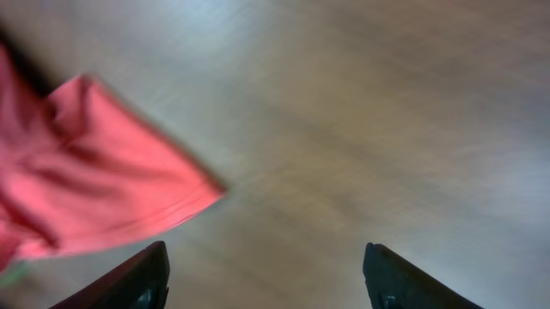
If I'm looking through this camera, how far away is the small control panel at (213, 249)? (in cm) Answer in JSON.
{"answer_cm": null}
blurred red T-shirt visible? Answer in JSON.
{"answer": true}
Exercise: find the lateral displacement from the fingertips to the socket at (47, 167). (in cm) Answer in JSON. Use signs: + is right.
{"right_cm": null}
